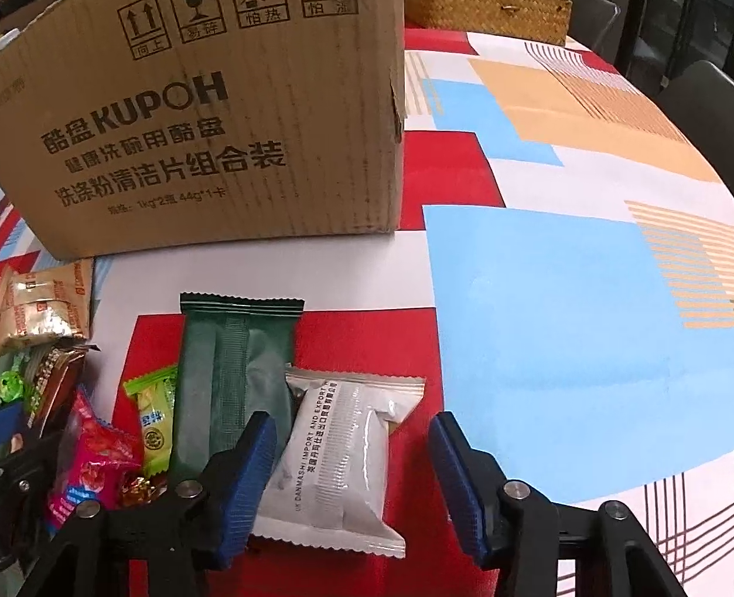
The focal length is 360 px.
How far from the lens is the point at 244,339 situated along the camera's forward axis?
0.14m

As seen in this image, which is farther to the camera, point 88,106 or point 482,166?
point 482,166

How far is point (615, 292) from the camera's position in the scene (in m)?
0.16

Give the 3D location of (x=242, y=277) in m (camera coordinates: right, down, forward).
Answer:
(-0.061, -0.011, 0.172)

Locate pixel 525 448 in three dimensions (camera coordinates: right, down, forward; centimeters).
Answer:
(6.2, 5.7, 12.2)

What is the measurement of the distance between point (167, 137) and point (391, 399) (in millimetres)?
135

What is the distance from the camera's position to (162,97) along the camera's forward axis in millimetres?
106

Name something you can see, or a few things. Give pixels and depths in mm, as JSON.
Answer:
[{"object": "white pouch", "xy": [341, 458], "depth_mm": 99}, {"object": "dark green pack", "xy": [230, 376], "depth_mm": 126}, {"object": "worktop", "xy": [581, 329], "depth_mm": 149}]

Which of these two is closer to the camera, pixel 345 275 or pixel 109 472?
pixel 109 472

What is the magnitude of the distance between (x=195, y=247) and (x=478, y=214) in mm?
158

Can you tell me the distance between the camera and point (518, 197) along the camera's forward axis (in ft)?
0.65

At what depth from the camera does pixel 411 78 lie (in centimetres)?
29.9

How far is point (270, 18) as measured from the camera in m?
0.09

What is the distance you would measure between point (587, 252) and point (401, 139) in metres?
0.12

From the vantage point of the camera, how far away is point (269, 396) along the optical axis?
0.12 meters

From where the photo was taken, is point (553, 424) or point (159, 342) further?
point (159, 342)

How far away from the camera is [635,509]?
3.96 inches
